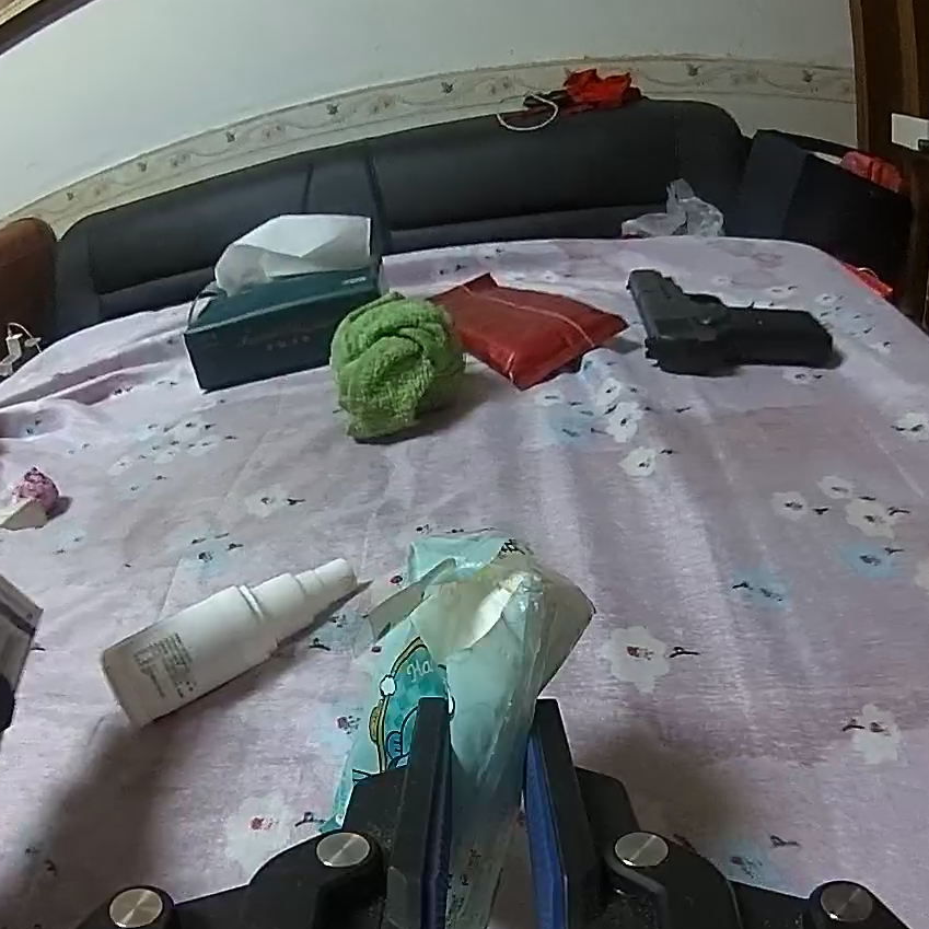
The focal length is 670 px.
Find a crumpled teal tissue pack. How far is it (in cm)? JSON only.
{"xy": [480, 654], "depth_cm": 10.8}
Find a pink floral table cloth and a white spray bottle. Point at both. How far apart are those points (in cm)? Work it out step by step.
Pink floral table cloth: at (874, 610), depth ~ 21.1 cm
White spray bottle: at (229, 638), depth ~ 21.9 cm
Gap across the image ~ 22.8 cm
Depth gap = 21.9 - 21.1 = 0.8 cm
Straight-line distance = sqrt(gap across the image**2 + depth gap**2) = sqrt(22.8**2 + 0.8**2) = 22.8 cm
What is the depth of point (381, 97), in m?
1.403
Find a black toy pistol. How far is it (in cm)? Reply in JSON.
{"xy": [721, 331], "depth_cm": 36.8}
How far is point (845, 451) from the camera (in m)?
0.288
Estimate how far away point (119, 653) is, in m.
0.204
